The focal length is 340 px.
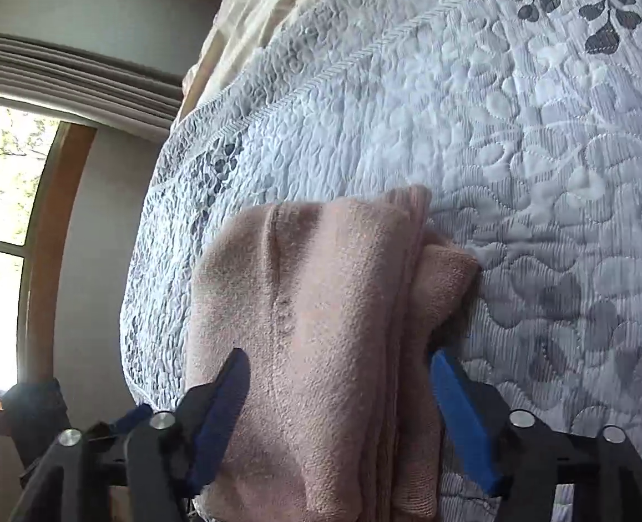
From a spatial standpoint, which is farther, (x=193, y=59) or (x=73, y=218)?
(x=193, y=59)

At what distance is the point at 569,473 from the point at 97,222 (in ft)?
4.964

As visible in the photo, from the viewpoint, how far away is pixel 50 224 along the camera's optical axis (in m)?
1.070

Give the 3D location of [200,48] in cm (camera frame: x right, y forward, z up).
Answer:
(-61.9, 138.5, 105.8)

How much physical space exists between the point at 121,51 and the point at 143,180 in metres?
0.646

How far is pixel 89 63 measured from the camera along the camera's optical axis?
37.75 inches

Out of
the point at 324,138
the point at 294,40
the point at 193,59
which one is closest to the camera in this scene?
the point at 324,138

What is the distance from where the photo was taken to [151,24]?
120.7 centimetres

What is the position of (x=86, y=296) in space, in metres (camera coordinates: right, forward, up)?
(-0.976, 1.161, -0.145)

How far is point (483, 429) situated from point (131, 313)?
2.728 ft

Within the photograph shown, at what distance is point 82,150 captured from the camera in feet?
3.698

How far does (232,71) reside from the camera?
2.002 ft

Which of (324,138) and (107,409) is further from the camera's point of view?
(107,409)

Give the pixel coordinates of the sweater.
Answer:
(328, 330)

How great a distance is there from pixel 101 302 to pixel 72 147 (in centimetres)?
67.1

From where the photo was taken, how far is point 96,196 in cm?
117.2

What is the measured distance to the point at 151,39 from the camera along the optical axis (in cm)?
121.7

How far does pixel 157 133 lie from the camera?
3.940ft
